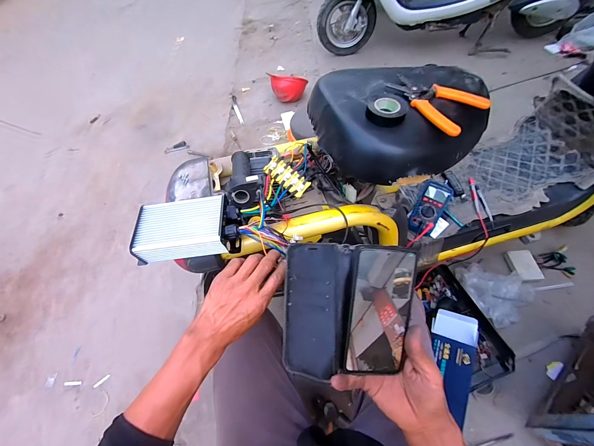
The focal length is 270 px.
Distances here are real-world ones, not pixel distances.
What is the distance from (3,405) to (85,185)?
955 mm

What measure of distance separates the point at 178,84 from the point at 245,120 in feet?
2.110

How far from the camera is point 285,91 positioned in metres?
1.531

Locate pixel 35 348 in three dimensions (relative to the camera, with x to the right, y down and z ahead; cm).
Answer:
(-95.0, 45.4, 97.3)

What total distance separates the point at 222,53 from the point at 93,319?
1.896 meters

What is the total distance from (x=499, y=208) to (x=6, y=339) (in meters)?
1.693

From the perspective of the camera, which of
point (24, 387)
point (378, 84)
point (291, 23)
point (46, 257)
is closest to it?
point (378, 84)

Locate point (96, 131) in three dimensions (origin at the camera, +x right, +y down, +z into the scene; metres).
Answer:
(-1.207, -0.549, 1.614)

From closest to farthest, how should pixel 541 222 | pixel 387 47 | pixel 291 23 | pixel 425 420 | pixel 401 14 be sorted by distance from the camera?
pixel 425 420, pixel 541 222, pixel 401 14, pixel 387 47, pixel 291 23

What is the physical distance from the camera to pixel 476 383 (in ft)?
2.591

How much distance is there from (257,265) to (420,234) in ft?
1.428

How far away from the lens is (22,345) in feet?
3.198

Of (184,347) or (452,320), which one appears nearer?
(184,347)

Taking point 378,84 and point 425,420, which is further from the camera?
point 378,84

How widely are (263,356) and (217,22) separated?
8.709 ft

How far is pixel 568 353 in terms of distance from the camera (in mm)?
777

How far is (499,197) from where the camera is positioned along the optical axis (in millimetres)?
721

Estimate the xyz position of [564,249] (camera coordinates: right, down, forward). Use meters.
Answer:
(0.933, 0.093, 0.933)

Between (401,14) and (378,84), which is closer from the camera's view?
(378,84)

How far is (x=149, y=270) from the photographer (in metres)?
1.108

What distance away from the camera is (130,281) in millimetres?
1092

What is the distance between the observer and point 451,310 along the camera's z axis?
817 mm

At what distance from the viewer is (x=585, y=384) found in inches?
27.39
